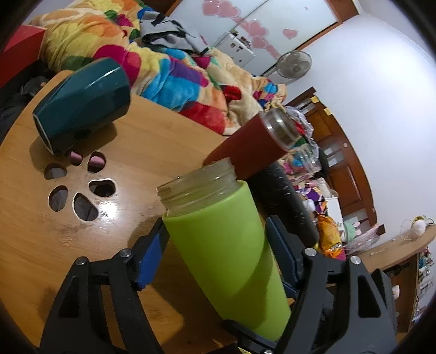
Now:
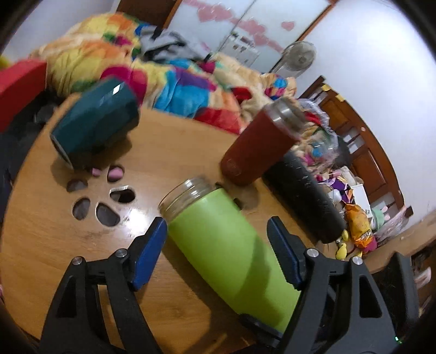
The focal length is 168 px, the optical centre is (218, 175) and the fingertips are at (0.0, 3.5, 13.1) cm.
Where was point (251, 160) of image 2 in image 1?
[237, 165]
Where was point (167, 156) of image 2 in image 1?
[152, 150]
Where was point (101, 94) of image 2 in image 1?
[94, 74]
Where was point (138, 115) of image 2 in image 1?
[129, 102]
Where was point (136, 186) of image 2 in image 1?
[117, 179]
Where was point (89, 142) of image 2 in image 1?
[74, 124]
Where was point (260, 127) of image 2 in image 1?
[252, 133]
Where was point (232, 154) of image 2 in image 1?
[218, 156]
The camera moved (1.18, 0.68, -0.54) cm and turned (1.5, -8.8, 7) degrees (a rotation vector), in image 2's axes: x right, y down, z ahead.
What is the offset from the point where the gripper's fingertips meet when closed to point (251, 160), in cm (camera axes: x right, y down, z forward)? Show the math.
Same point in image 1: (237, 165)
Lens distortion: too large to triangulate
Depth by eye ≈ 20.3 cm
Right of the camera = (x − centre x) × depth ÷ focal length = (251 − 218) × 20.3 ÷ 168 = 4.0 cm
Down from the camera = (y − centre y) × depth ÷ focal length = (160 − 175) × 20.3 ÷ 168 = -1.8 cm
From the fingertips = (right, down, depth) − fingertips = (4.0, -1.8, 20.3) − (0.0, 3.5, 13.1) = (4.0, -5.3, 7.2) cm
Between the fingers? no
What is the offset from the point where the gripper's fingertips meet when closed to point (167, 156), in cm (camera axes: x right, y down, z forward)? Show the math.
Same point in image 1: (152, 150)
Lens distortion: too large to triangulate
Depth by eye ≈ 20.7 cm
Right of the camera ≈ -6.5 cm
Down from the camera ≈ -2.5 cm
From the fingertips = (right, down, depth) − fingertips = (-6.5, -2.5, 20.7) − (0.0, 3.5, 13.1) = (-6.5, -6.0, 7.6) cm
Between the fingers? no
